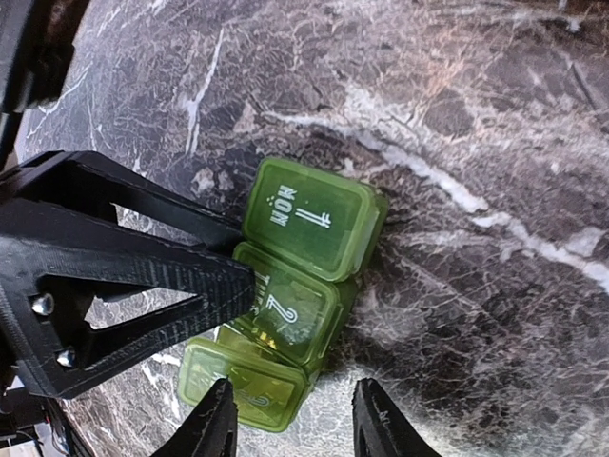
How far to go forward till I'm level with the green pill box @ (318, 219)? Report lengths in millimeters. 24 millimeters
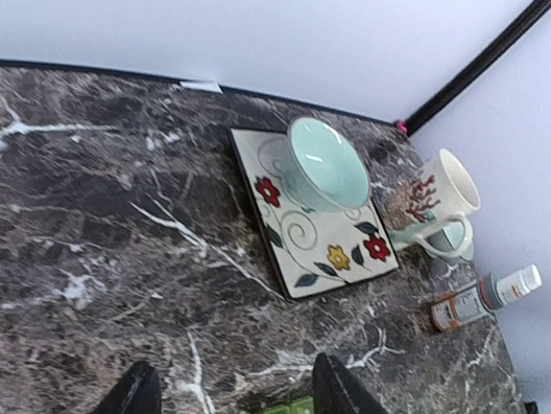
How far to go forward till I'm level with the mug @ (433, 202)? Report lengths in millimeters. 290 millimeters
